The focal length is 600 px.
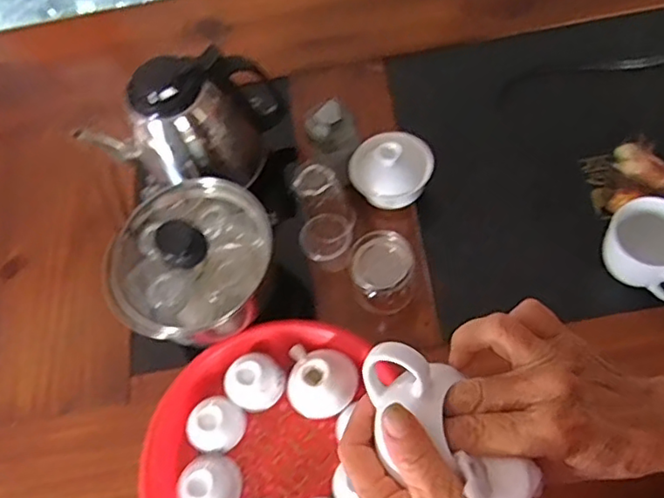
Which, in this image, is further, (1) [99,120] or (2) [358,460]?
(1) [99,120]

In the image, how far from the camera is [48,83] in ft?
2.858

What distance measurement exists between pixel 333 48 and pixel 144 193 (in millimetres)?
334

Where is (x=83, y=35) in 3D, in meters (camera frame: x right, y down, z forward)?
(-0.337, -0.291, 0.905)

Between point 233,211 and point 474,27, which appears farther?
point 474,27

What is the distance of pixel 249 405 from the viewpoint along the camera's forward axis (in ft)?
1.924

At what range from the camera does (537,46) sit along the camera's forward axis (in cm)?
77.2

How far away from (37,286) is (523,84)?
0.643 metres

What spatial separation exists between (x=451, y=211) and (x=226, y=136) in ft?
0.885

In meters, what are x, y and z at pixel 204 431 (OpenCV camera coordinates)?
(-0.119, 0.173, 0.572)

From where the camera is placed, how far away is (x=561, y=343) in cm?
31.3

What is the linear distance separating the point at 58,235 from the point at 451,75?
20.57 inches

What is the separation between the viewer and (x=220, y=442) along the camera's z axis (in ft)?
1.878

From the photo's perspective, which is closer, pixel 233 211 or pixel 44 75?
pixel 233 211

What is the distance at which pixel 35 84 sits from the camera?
2.863 ft

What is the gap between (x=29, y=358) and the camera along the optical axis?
683 millimetres

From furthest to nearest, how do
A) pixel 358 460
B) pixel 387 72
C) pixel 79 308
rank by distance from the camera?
pixel 387 72 → pixel 79 308 → pixel 358 460

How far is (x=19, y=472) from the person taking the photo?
62.3 centimetres

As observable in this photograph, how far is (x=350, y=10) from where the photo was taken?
85.1 cm

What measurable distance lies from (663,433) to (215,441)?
1.350 feet

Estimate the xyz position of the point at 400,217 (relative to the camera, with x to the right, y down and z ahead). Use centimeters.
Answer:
(8.0, -3.5, 68.9)

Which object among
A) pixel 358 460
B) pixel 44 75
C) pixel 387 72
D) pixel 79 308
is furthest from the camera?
pixel 44 75

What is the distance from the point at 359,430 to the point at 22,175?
0.644 metres
